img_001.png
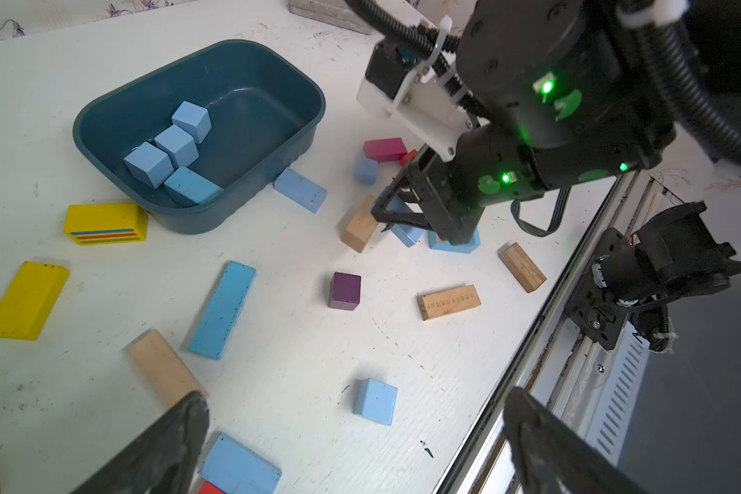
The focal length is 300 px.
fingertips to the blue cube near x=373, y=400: 0.201 m.
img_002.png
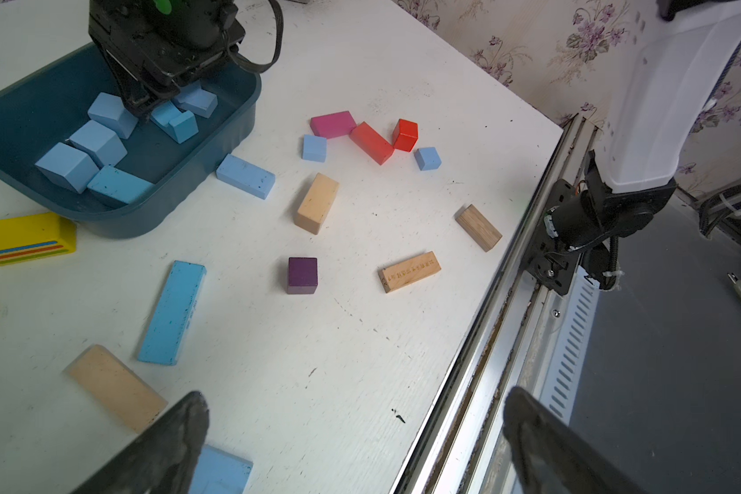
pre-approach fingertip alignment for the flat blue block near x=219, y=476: 0.109 m to the left; 0.178 m down.
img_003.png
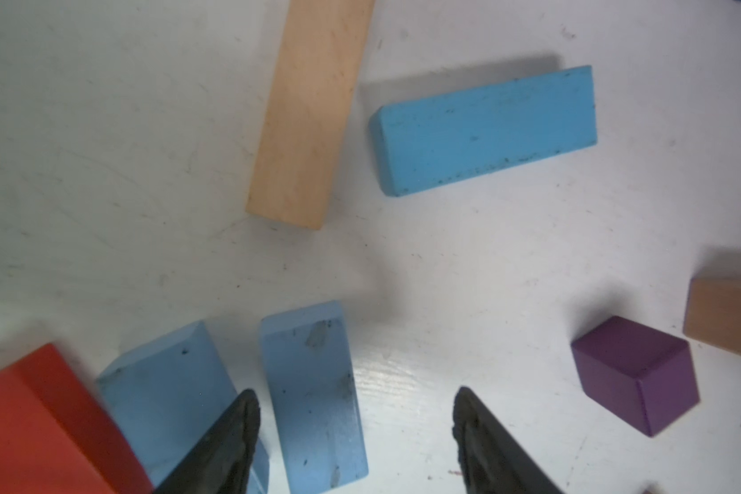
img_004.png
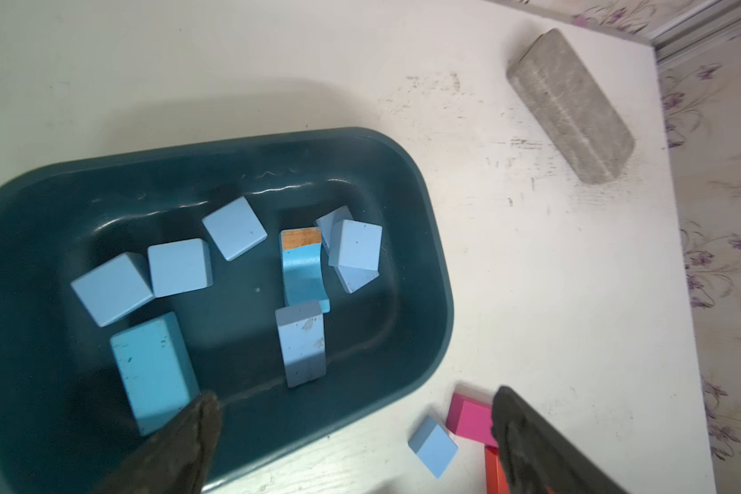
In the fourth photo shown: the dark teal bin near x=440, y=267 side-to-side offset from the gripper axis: 0.057 m to the right.
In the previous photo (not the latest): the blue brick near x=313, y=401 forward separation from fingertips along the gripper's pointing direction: 0.007 m.
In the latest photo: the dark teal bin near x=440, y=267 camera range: 0.208 m.
